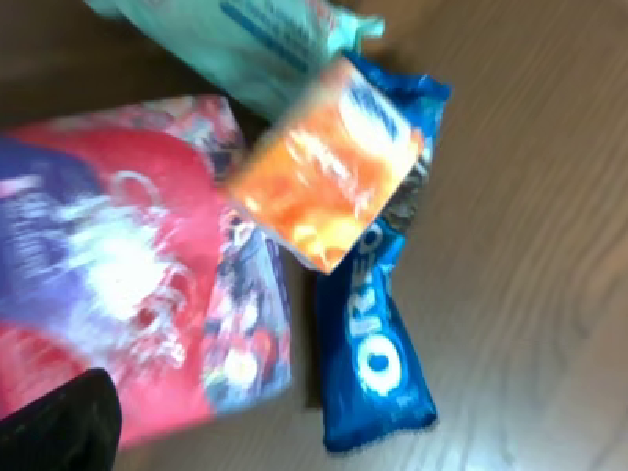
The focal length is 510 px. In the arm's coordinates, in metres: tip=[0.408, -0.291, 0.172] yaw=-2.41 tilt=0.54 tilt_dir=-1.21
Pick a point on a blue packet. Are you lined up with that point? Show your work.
Blue packet: at (376, 393)
Spot straight below the gripper: (291, 305)
Error right in the picture ≈ 0.040 m
Error up in the picture ≈ -0.040 m
Picture right, in the arm's axes = (cos(yaw), sin(yaw)) = (cos(-2.41), sin(-2.41)) = (-0.744, -0.668)
Picture up, in the arm's axes = (-sin(yaw), cos(yaw)) = (0.668, -0.744)
Move = error right * picture right + error up * picture up = 0.040 * (-0.744, -0.668) + (-0.040) * (0.668, -0.744) = (-0.056, 0.003) m
Target = tip + move = (0.408, -0.291) + (-0.056, 0.003) = (0.352, -0.288) m
Length of the move = sqrt((-0.056)^2 + 0.003^2) = 0.056 m
Lined up (within 0.02 m)? 0.056 >= 0.02, so no
